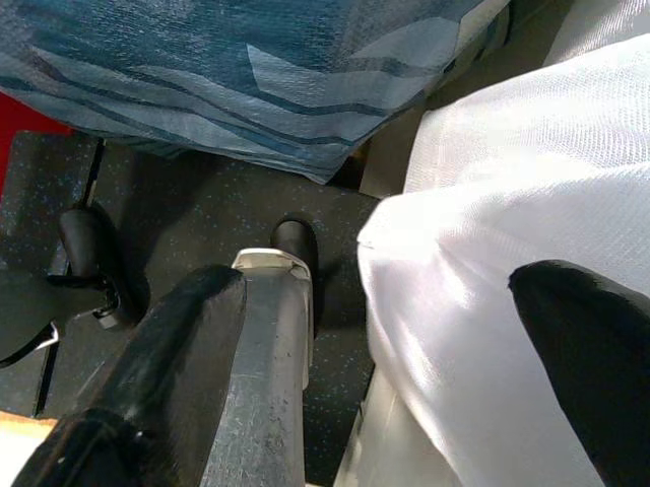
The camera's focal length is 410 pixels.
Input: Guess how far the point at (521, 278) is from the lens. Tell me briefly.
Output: The point at (521, 278) is at a depth of 9.9 cm.
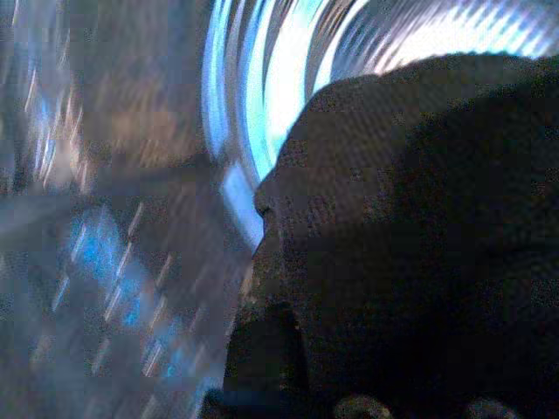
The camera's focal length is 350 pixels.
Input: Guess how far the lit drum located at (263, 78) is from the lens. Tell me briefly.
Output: The lit drum located at (263, 78) is at a depth of 44.7 cm.
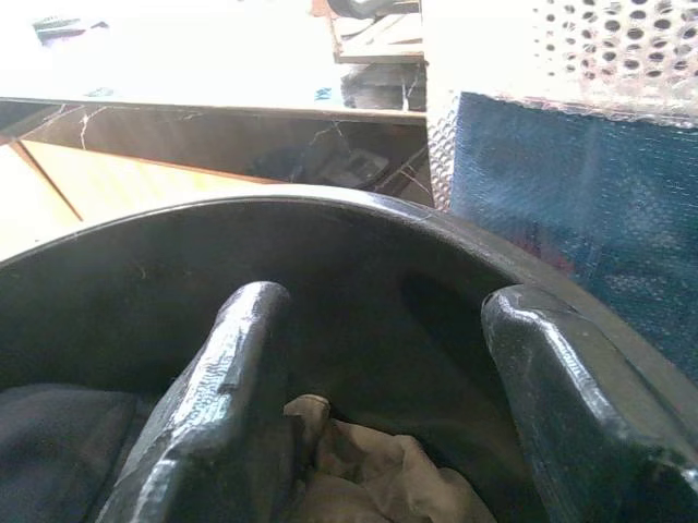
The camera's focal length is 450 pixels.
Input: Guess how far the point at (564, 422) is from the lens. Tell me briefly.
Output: The point at (564, 422) is at a depth of 6.8 cm.
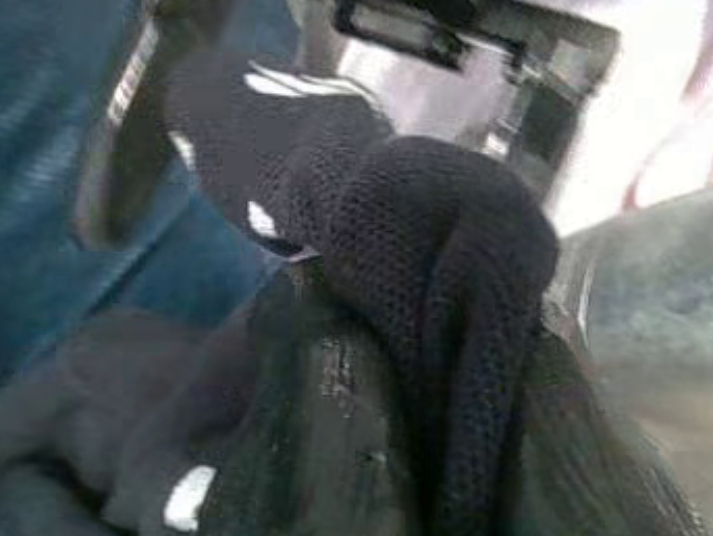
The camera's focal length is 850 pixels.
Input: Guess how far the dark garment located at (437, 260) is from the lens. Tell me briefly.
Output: The dark garment located at (437, 260) is at a depth of 7.2 cm.
